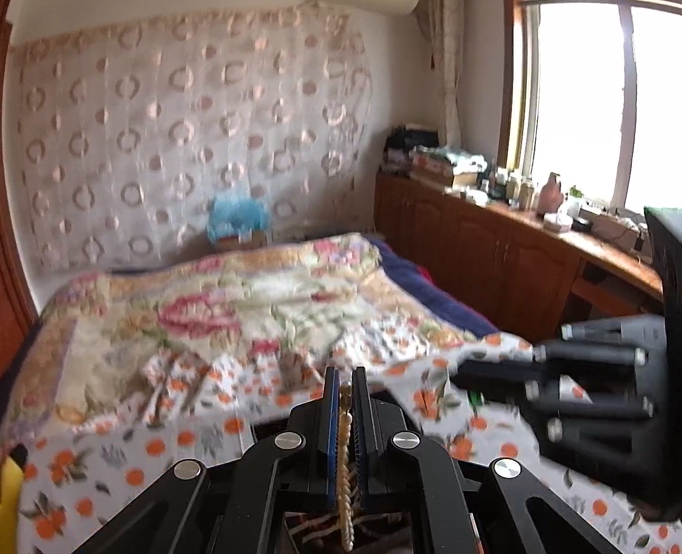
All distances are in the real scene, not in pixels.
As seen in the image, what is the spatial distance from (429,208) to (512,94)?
903 millimetres

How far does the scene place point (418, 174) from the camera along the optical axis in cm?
188.4

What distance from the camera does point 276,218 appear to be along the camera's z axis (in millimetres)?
2036

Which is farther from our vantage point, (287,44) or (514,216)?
(287,44)

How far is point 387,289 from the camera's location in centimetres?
116.2

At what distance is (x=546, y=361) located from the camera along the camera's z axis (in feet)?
0.486

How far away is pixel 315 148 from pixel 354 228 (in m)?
0.640

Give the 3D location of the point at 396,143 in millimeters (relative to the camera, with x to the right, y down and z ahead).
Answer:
(368, -908, 2047)

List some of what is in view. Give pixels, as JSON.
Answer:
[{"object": "pearl necklace", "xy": [343, 467]}]

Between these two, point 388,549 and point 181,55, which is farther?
point 181,55

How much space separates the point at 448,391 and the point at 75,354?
3.093ft

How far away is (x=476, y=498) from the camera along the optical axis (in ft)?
0.196

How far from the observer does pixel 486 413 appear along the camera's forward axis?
0.316m

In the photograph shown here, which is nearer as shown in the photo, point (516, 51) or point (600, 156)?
point (600, 156)

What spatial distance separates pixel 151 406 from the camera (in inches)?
21.65

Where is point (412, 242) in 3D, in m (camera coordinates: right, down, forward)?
(0.448, -0.219, 2.004)

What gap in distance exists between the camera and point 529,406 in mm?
127

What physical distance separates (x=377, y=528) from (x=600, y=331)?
0.697 feet
